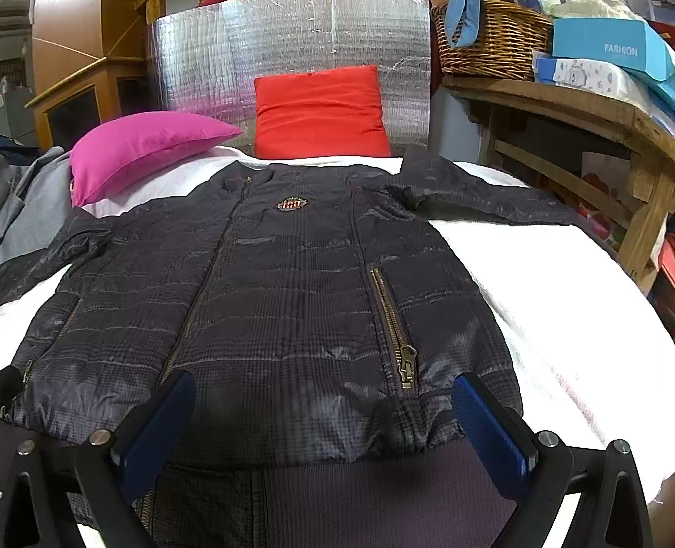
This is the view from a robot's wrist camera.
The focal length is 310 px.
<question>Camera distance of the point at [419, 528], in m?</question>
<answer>roughly 0.111 metres</answer>
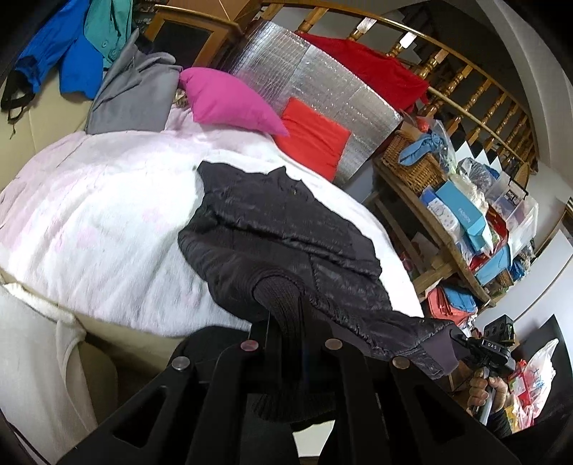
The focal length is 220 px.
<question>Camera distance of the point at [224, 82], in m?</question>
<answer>roughly 0.523 metres</answer>
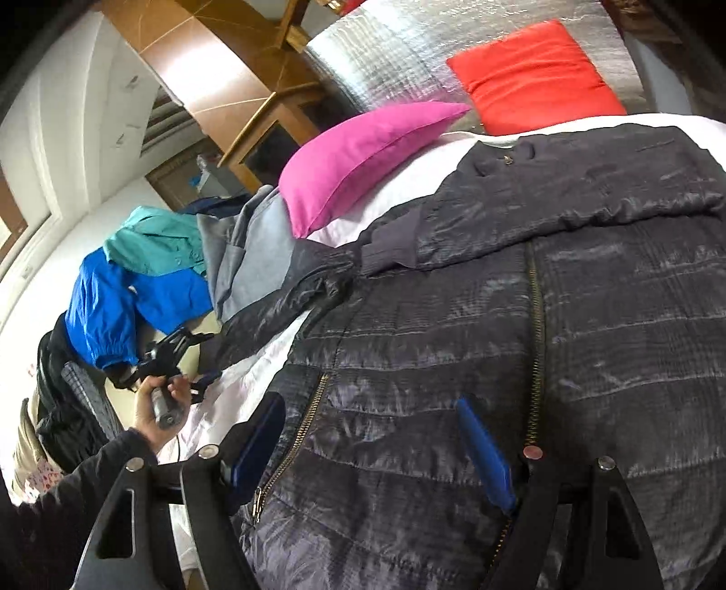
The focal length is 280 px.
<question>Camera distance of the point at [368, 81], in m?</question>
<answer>roughly 0.677 metres</answer>
